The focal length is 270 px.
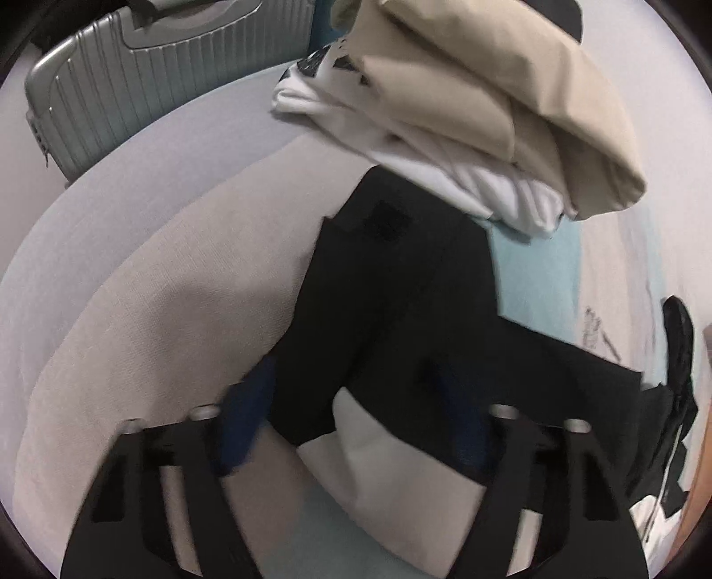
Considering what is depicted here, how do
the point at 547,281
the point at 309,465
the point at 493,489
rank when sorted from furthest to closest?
1. the point at 547,281
2. the point at 309,465
3. the point at 493,489

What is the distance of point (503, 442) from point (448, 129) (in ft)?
0.599

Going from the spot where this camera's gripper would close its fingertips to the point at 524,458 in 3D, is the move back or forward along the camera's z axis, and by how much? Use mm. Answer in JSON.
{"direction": "back", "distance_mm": 77}

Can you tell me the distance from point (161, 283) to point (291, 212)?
10.3cm

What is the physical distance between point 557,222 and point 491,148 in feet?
0.343

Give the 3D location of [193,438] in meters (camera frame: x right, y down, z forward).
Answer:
(-0.047, 0.043, 0.062)

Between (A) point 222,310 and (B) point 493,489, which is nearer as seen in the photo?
(B) point 493,489

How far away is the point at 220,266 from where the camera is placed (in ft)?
0.513

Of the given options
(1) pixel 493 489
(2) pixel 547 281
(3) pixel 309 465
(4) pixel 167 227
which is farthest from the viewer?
(2) pixel 547 281

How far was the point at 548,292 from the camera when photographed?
230mm

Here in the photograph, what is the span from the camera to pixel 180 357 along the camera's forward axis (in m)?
0.131

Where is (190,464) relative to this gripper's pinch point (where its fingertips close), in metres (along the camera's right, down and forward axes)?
(-0.043, 0.011, -0.078)

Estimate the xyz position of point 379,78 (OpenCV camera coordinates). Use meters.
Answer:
(0.018, -0.144, 0.141)

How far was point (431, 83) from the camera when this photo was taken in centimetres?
13.7

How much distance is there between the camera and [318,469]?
12.2 cm

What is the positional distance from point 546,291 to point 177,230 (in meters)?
0.333

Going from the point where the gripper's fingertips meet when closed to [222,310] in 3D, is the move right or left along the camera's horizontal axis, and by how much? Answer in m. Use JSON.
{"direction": "left", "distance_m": 0.076}

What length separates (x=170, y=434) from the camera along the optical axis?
63mm

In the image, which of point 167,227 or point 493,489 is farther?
point 167,227

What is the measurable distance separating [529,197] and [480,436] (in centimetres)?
19.9

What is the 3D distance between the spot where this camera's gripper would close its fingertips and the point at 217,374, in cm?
7.6

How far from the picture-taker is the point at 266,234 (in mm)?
173

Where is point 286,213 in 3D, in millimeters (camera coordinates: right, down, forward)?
(-47, -56, 184)

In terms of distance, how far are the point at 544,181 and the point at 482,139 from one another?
0.239 ft

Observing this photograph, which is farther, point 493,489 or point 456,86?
point 456,86

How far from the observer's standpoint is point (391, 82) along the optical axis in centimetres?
14.2

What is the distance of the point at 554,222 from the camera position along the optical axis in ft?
0.615
